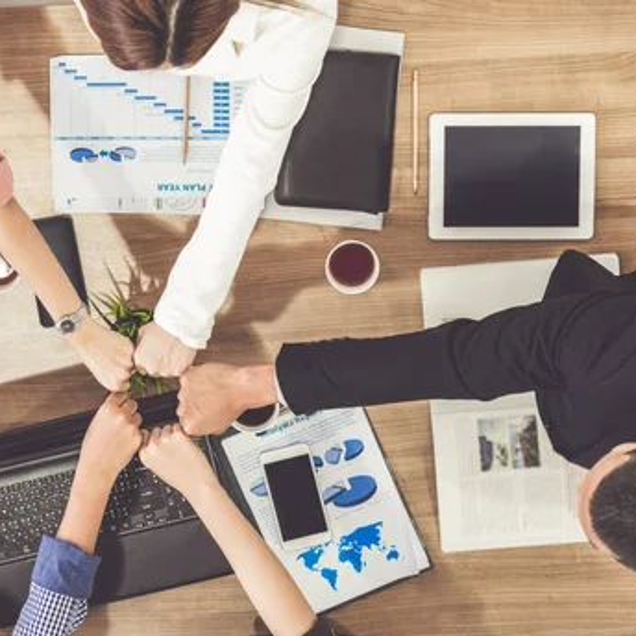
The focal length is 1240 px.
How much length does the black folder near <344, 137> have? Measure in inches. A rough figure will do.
9
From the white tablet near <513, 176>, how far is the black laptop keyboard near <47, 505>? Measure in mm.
826
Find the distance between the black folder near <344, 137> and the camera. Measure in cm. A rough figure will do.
177
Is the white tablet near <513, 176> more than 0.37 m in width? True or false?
False.
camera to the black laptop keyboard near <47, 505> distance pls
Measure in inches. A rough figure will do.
71
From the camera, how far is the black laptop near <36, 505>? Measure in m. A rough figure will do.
1.81
